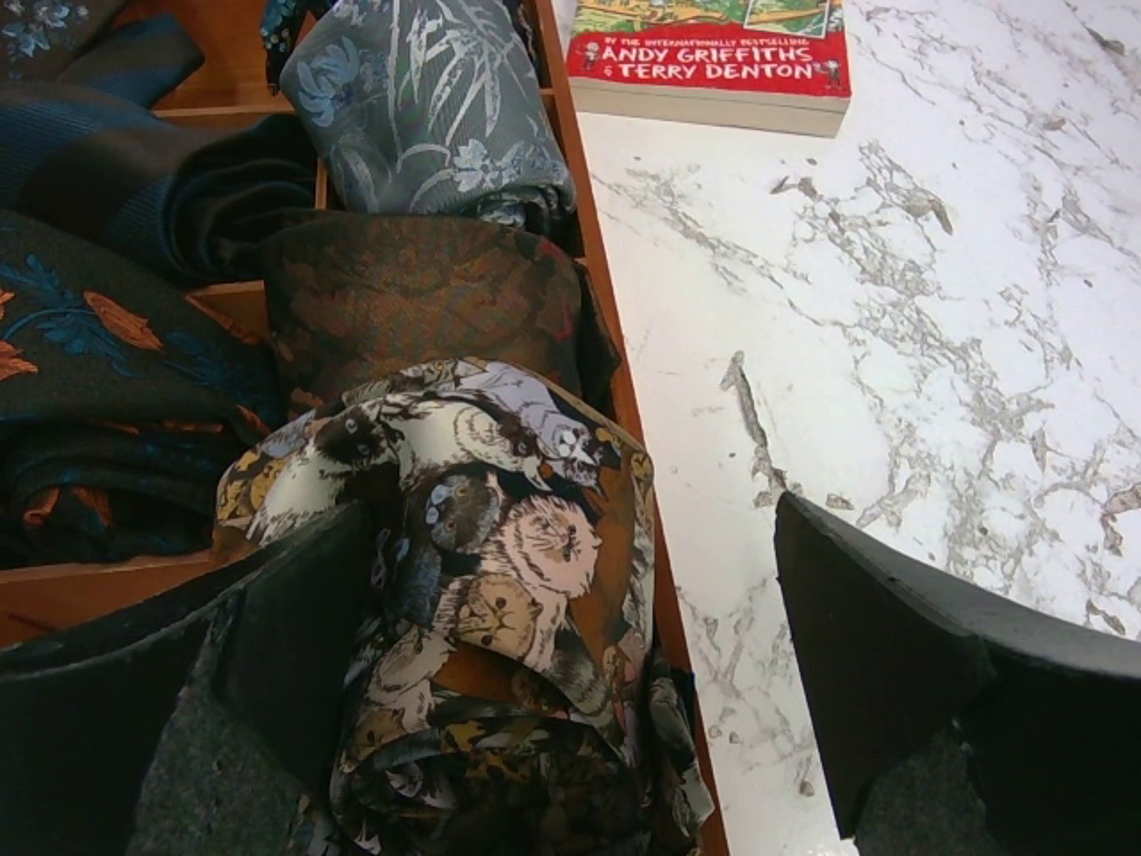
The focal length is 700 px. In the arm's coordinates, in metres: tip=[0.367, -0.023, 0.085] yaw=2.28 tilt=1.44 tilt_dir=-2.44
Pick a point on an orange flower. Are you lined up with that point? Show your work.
Orange flower: at (132, 329)
Spot straight below the gripper: (572, 517)
Gap right in the picture ≈ -0.106 m
Gap up in the picture ≈ 0.048 m
Picture right, in the arm's axes = (cos(yaw), sin(yaw)) = (cos(2.28), sin(2.28)) = (-0.651, 0.759)
Picture up, in the arm's axes = (-sin(yaw), cos(yaw)) = (-0.759, -0.651)
Move = gap right * picture right + gap up * picture up = -0.106 * (-0.651, 0.759) + 0.048 * (-0.759, -0.651) = (0.033, -0.112) m
Goal = tip + move = (0.367, -0.023) + (0.033, -0.112) = (0.400, -0.135) m
Length of the move = sqrt(0.033^2 + (-0.112)^2) = 0.117 m
Lined up (within 0.02 m)? 0.117 >= 0.02, so no
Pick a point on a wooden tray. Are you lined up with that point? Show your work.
Wooden tray: at (227, 93)
Spot straight below the gripper: (572, 517)
Gap right in the picture ≈ -0.157 m
Gap up in the picture ≈ 0.233 m
Picture right, in the arm's axes = (cos(yaw), sin(yaw)) = (cos(2.28), sin(2.28)) = (-0.651, 0.759)
Picture up, in the arm's axes = (-sin(yaw), cos(yaw)) = (-0.759, -0.651)
Move = gap right * picture right + gap up * picture up = -0.157 * (-0.651, 0.759) + 0.233 * (-0.759, -0.651) = (-0.075, -0.271) m
Goal = tip + move = (0.367, -0.023) + (-0.075, -0.271) = (0.292, -0.294) m
Length of the move = sqrt((-0.075)^2 + (-0.271)^2) = 0.281 m
Lined up (within 0.02 m)? 0.281 >= 0.02, so no
